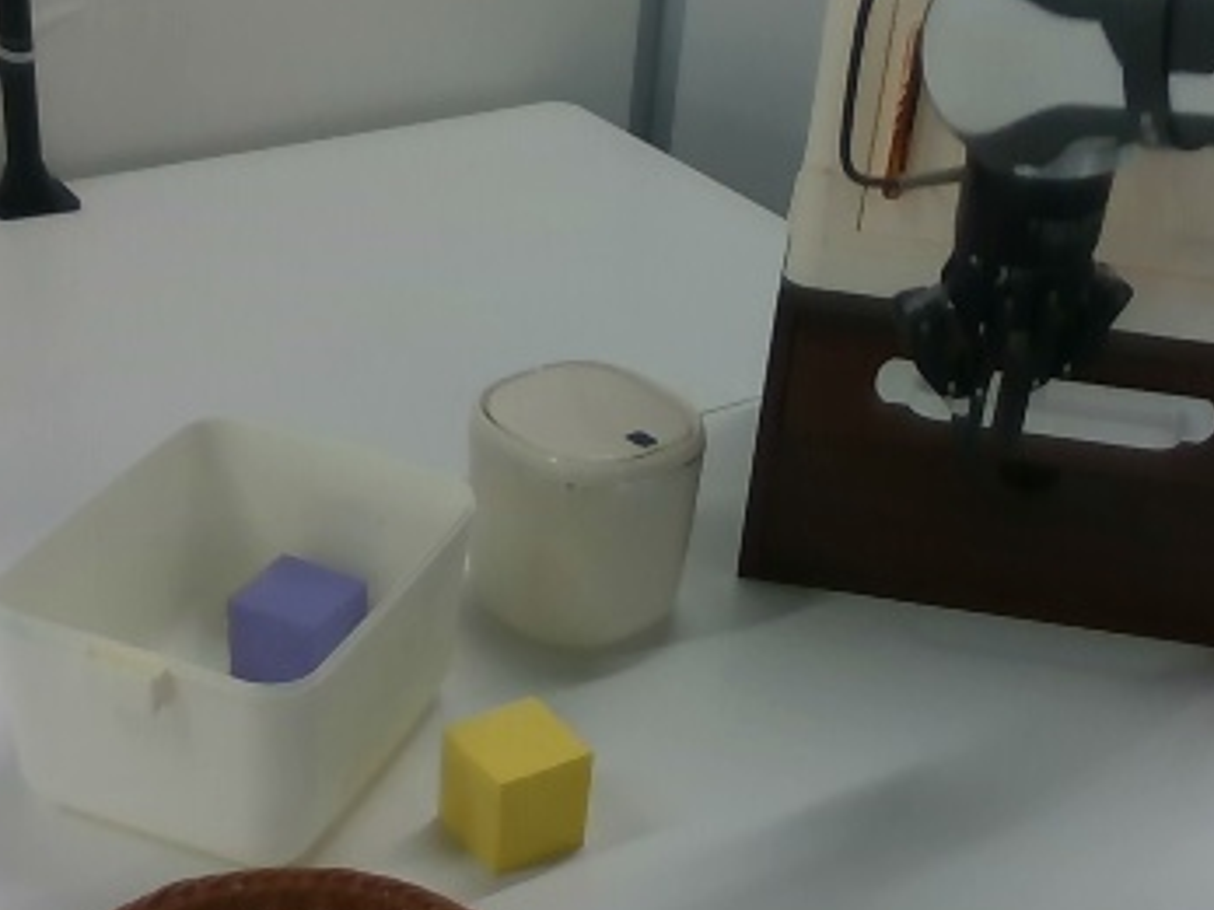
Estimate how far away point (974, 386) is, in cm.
114.2
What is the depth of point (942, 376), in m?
1.129
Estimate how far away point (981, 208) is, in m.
1.070
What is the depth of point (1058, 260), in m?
1.072
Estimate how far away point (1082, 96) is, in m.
0.852
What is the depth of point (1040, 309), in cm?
111.9
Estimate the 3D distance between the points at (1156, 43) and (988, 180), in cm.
24.7
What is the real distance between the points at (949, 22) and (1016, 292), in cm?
23.2
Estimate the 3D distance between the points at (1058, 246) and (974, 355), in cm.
8.4
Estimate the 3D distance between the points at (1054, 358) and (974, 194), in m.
0.124
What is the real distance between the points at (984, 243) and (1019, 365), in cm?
10.5
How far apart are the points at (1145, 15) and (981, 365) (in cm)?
33.3
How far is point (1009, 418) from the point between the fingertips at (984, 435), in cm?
1.6
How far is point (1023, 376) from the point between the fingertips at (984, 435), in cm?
4.2
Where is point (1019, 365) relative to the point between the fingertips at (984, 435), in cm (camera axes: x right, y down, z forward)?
1.5, -3.6, -2.2
